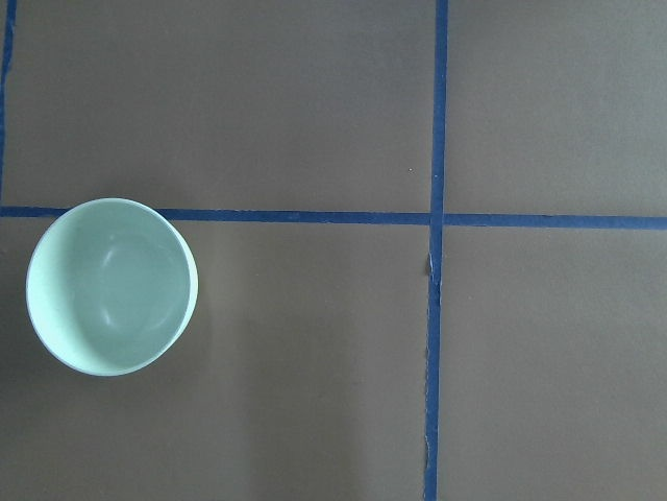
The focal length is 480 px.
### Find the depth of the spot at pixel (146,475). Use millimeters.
415 millimeters

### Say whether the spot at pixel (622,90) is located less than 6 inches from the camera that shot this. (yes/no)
no

